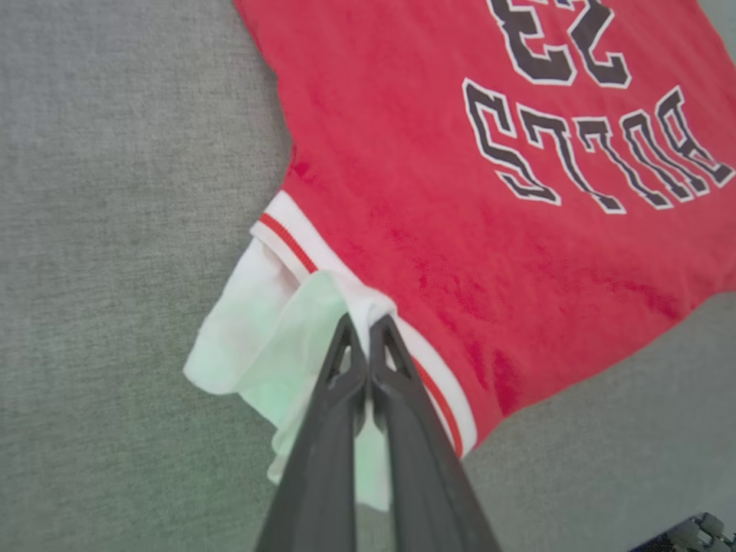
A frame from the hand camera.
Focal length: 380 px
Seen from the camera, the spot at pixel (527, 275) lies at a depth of 160 mm.
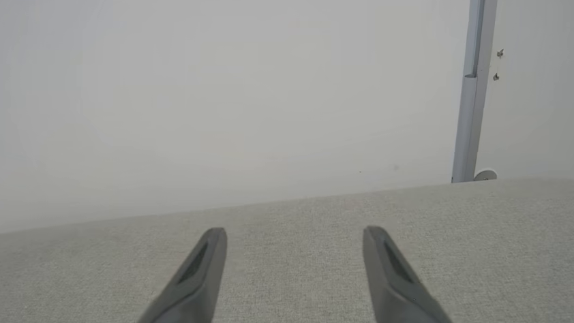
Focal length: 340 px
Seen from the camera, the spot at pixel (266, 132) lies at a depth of 613 mm.
